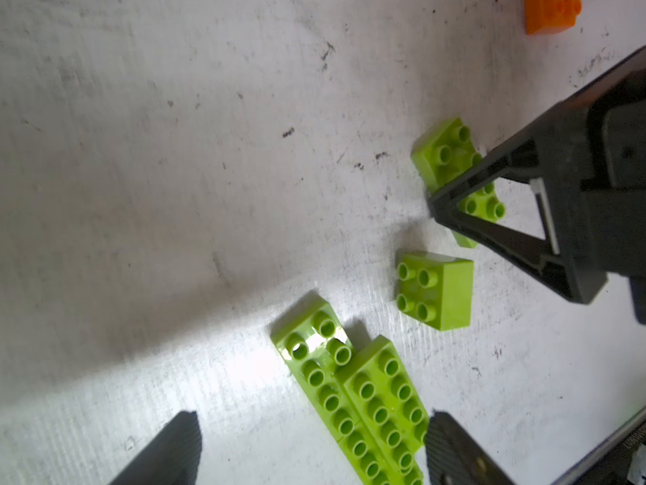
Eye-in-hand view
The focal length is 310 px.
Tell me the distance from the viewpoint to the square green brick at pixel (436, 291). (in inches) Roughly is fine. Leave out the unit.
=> 6
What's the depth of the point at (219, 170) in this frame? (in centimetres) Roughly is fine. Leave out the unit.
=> 13
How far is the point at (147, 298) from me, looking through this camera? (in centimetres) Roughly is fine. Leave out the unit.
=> 12
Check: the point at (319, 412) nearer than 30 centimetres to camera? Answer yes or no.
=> yes
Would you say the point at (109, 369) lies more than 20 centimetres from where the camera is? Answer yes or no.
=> no
